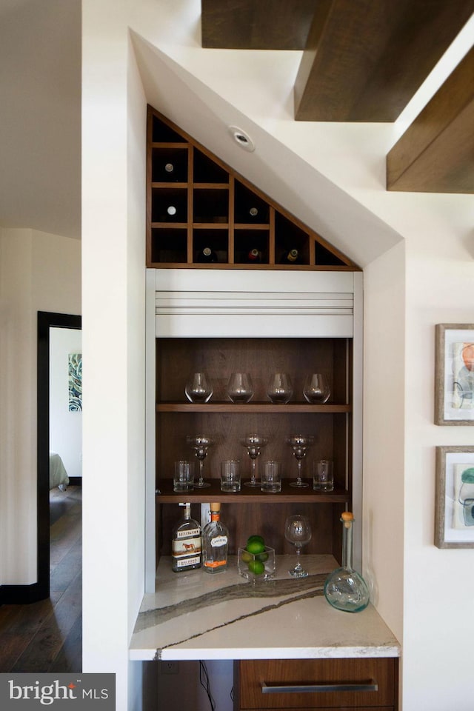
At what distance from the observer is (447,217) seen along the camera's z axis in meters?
1.47

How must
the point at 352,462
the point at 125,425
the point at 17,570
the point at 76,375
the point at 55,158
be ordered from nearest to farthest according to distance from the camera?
the point at 125,425 < the point at 352,462 < the point at 55,158 < the point at 17,570 < the point at 76,375

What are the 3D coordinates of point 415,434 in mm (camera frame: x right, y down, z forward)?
(520, 230, 1466)

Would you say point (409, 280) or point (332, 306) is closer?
point (409, 280)

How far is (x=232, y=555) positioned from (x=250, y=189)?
151 cm

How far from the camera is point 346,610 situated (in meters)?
1.69

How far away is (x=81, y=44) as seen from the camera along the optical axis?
1.52m

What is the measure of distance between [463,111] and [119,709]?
5.71ft

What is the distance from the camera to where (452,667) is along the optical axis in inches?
58.0

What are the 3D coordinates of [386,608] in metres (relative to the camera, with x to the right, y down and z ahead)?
(0.48, 0.81, 1.61)

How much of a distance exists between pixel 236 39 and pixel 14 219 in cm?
266

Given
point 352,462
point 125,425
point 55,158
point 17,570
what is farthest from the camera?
point 17,570

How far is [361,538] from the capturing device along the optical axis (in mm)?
1840

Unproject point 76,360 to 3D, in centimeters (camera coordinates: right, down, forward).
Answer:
(-201, 6, 629)

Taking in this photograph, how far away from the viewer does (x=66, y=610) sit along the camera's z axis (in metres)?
3.55

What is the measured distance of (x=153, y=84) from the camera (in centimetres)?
167

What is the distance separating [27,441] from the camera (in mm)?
3691

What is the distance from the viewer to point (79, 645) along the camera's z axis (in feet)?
10.2

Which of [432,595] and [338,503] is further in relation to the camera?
[338,503]

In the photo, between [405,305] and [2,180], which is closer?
[405,305]

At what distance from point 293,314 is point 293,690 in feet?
4.00

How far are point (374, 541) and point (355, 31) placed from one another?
148 centimetres

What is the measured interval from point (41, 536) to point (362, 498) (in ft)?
9.24
